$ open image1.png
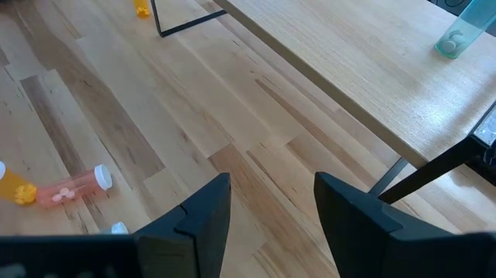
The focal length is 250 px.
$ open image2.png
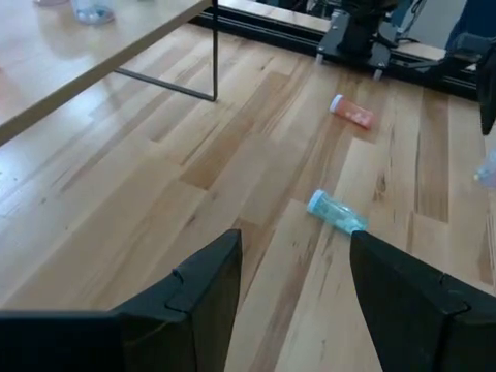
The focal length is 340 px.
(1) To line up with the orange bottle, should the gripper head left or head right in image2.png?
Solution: right
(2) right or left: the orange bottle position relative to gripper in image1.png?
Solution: left
